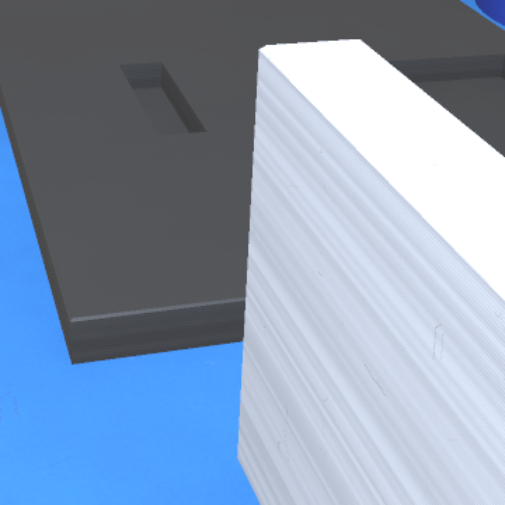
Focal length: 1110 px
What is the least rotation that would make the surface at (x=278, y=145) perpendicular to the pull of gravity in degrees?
90 degrees
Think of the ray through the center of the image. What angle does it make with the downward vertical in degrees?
60 degrees
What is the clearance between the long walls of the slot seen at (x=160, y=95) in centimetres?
1.2 centimeters
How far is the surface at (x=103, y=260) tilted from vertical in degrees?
90 degrees
